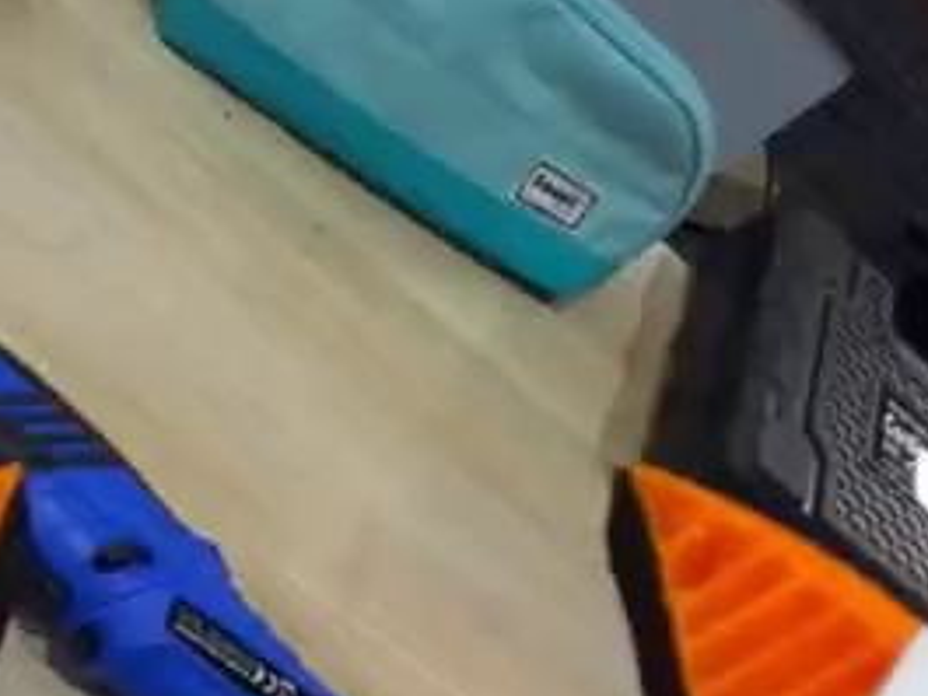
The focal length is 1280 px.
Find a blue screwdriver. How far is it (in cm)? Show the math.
Location: (120, 606)
Opposite edges: (78, 680), (212, 547)
Size in pixels = √((212 − 78)² + (680 − 547)²) = 189 px
Actual size ≈ 5.2 cm
Distance from the camera = focal length × actual size ÷ size in pixels = 1280 × 5.2 ÷ 189 = 35.2 cm
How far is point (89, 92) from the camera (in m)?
0.448
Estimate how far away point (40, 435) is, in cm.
34.7
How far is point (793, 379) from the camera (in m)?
0.506
